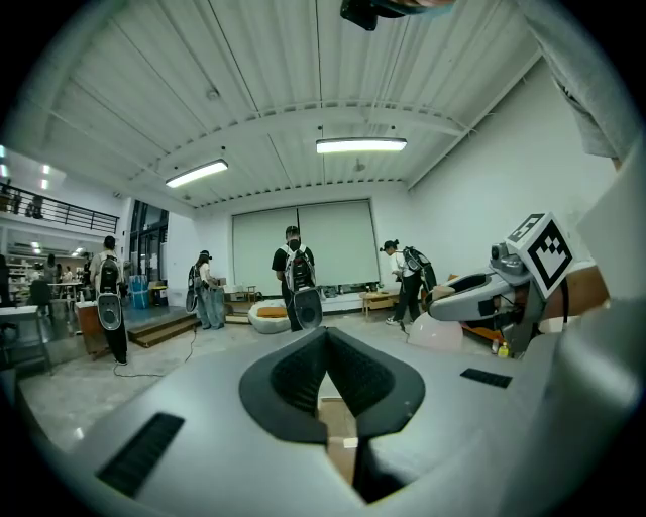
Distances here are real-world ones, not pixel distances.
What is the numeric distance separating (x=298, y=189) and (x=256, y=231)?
153.3cm

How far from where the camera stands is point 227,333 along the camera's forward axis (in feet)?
8.128

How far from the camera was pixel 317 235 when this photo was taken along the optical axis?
368.0 centimetres

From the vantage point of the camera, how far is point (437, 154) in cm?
205.8

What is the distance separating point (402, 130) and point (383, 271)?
2.821 metres

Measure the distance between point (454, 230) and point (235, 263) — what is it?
5033 mm

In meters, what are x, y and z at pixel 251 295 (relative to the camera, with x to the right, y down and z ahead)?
(-1.719, 0.954, 3.394)

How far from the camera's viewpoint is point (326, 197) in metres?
3.522

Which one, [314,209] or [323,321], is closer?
[323,321]

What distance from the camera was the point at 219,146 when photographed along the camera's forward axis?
1759 mm

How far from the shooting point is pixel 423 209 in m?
3.085

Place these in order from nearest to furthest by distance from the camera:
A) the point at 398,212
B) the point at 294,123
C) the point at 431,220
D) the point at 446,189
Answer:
the point at 294,123, the point at 446,189, the point at 431,220, the point at 398,212

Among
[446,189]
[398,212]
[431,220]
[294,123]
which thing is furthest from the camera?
[398,212]

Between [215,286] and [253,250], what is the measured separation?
4.231ft

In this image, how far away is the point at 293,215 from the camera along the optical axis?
375.8cm

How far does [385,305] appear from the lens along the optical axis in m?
2.691

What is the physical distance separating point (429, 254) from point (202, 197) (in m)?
5.711

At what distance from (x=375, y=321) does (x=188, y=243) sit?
5302mm

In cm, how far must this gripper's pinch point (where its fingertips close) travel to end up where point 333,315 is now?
339.7

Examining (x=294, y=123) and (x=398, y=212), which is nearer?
(x=294, y=123)

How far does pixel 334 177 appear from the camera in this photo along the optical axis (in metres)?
3.204

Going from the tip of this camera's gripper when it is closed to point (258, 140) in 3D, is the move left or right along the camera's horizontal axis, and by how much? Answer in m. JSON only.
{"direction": "left", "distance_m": 0.970}

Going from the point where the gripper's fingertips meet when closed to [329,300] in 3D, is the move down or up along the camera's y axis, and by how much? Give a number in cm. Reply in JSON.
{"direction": "down", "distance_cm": 96.4}

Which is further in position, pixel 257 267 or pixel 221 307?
pixel 257 267

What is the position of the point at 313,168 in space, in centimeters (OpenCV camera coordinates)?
(-20.0, -175.9, 279.7)

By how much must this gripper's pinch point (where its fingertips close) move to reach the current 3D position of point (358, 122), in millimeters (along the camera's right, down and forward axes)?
(429, -1701, 1388)

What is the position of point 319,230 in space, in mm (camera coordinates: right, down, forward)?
(-97, -614, 3683)
